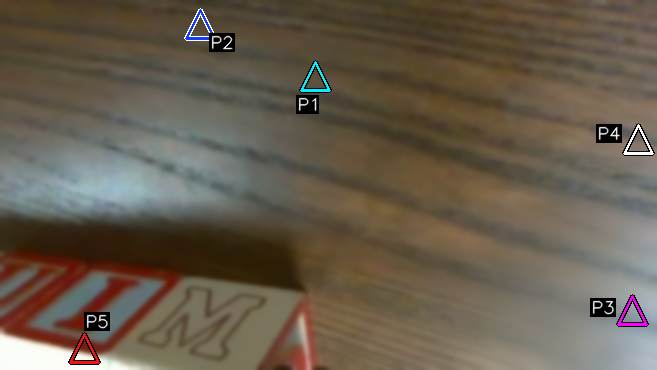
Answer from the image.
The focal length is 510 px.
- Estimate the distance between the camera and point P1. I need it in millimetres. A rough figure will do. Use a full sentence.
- Seen from the camera, point P1 lies at a depth of 91 mm.
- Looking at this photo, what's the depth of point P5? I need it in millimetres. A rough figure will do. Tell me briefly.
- From the lens, point P5 is about 98 mm away.
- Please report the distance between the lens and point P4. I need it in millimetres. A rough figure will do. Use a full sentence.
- From the viewpoint of this photo, point P4 is 79 mm away.
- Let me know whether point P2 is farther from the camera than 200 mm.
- no
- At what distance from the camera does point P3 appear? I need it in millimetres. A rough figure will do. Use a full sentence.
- In this image, the depth of point P3 is roughly 90 mm.
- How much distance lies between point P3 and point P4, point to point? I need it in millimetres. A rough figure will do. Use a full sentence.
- In the real scene, point P3 and point P4 are separated by 31 mm, point to point.
